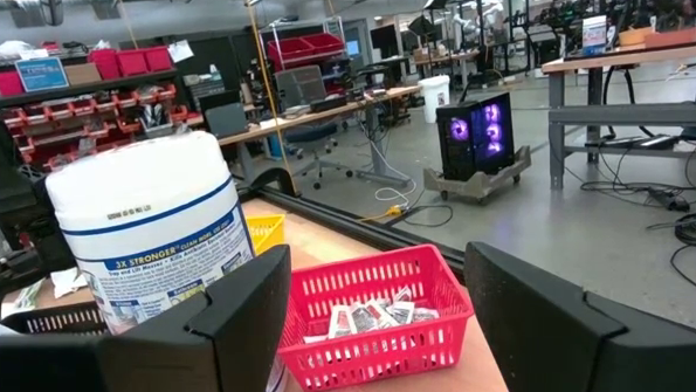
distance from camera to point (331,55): 343 centimeters
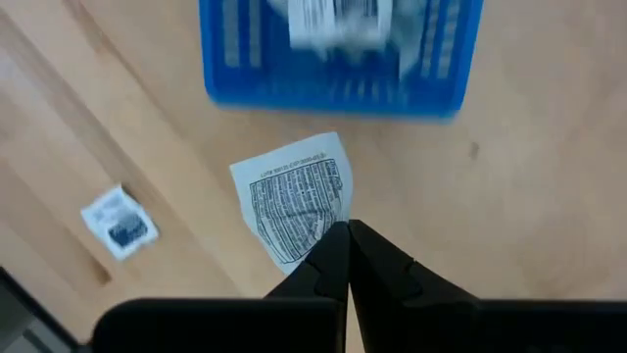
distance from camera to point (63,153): 24 centimeters
